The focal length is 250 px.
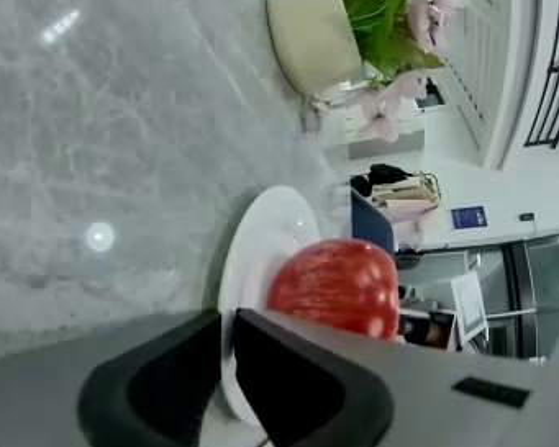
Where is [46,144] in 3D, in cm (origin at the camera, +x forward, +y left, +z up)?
(4.8, 6.5, 2.1)

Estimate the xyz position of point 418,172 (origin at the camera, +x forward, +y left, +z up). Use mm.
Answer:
(3150, -1855, 626)

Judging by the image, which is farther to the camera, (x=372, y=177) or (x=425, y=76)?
(x=372, y=177)

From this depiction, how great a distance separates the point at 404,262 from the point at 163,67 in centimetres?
318.0

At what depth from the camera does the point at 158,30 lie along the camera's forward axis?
8.6 centimetres

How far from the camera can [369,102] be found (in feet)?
0.825

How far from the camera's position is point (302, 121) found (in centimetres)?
27.7

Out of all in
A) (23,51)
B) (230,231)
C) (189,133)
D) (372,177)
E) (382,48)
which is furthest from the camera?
(372,177)

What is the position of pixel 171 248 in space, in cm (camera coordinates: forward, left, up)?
(9.3, 4.3, -1.1)

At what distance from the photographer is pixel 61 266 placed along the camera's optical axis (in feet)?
0.175

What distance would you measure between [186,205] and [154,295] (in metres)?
0.040

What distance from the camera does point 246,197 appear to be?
150 mm

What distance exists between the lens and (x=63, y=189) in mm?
54

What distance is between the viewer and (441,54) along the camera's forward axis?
21.2cm

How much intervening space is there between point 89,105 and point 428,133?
15.461 ft

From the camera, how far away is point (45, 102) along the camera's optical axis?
46 millimetres

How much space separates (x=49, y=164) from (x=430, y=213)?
359.5 cm

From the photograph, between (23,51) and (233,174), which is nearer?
(23,51)

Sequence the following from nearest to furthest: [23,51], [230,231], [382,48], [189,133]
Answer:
[23,51] → [189,133] → [230,231] → [382,48]

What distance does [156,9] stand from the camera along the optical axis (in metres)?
0.084

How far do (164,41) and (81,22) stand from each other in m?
0.044

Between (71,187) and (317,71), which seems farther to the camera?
(317,71)

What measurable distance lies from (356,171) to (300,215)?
4.023m
